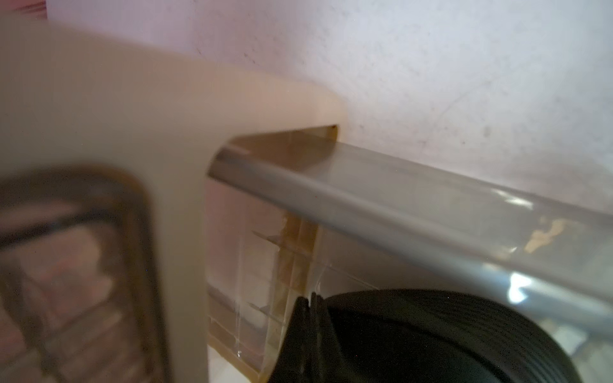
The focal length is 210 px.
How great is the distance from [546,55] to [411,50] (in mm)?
39

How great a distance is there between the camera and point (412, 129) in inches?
3.51

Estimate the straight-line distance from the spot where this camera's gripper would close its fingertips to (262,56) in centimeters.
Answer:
11.8

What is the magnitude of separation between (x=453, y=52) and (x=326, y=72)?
4.9 cm

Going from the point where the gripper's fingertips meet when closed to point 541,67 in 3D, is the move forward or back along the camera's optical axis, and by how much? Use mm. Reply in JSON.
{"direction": "back", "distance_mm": 27}

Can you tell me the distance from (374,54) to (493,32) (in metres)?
0.038

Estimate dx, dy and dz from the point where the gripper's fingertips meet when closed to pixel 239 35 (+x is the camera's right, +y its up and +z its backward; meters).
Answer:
(-0.036, 0.127, -0.019)

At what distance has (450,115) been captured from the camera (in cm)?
8.2

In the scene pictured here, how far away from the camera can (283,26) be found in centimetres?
10.2

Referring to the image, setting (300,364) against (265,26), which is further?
(265,26)

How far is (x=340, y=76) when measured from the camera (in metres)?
0.096

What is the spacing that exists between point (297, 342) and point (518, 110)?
0.340 ft

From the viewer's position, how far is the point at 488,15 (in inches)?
2.76

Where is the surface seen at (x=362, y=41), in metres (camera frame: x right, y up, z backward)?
(0.023, 0.057, -0.089)

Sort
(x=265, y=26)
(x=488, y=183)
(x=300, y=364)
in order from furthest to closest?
(x=265, y=26) > (x=488, y=183) > (x=300, y=364)

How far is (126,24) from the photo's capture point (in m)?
0.154

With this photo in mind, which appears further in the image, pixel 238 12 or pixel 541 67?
pixel 238 12

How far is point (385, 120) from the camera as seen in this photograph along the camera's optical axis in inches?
3.65

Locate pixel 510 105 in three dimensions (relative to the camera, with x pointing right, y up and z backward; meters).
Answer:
(0.070, 0.027, -0.074)

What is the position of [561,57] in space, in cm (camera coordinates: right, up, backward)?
(7.8, 3.8, -6.5)

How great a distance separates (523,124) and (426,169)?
0.032 metres

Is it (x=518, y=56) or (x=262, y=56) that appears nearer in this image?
(x=518, y=56)

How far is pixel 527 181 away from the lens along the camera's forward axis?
0.077 meters

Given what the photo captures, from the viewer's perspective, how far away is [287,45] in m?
0.104

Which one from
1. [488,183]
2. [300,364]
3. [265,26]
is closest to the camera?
[300,364]

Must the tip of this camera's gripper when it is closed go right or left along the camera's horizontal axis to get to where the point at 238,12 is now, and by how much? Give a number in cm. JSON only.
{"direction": "left", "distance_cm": 3.6}
